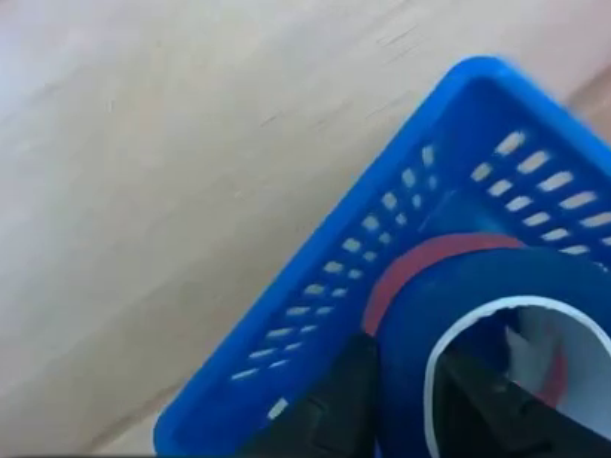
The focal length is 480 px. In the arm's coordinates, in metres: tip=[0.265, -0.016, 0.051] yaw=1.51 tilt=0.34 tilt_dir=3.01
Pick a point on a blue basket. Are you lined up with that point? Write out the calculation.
Blue basket: pixel (323, 321)
Spot straight below the gripper: (402, 356)
Offset right in the picture ≈ -0.021 m
Offset up in the picture ≈ 0.002 m
Picture right, in the arm's axes = (cos(yaw), sin(yaw)) = (cos(1.51), sin(1.51)) = (0.061, 0.998)
Picture up, in the arm's axes = (-sin(yaw), cos(yaw)) = (-0.998, 0.061)
Move = offset right · picture right + offset up · picture up = -0.021 · (0.061, 0.998) + 0.002 · (-0.998, 0.061) = (-0.003, -0.021) m
New position = tip + move = (0.265, -0.016) + (-0.003, -0.021) = (0.262, -0.037) m
Length of the move = √((-0.003)² + (-0.021)²) = 0.021 m
Lined up (within 0.02 m)? 0.021 ≥ 0.02, so no
